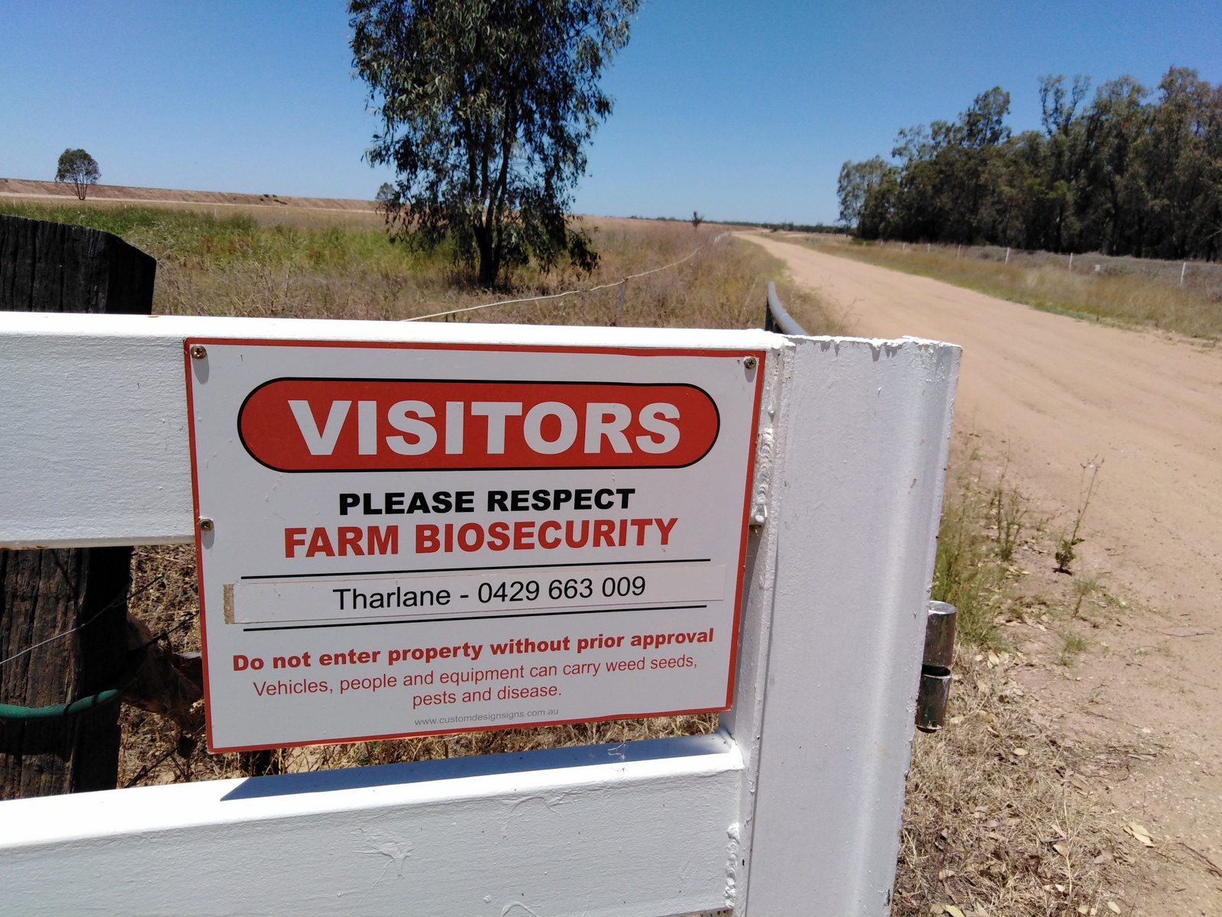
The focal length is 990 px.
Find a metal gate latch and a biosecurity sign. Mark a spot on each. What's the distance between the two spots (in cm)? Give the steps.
Metal gate latch: pixel (936, 666), depth ≈ 114.2 cm
Biosecurity sign: pixel (463, 536), depth ≈ 96.3 cm
Offset in the image plane ≈ 54.7 cm
Depth offset = 114.2 - 96.3 = 17.9 cm
Straight-line distance = √(offset in the image plane² + depth offset²) = √(54.7² + 17.9²) = 57.6 cm
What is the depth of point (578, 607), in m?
1.01
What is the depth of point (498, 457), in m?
0.96
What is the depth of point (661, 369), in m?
0.97
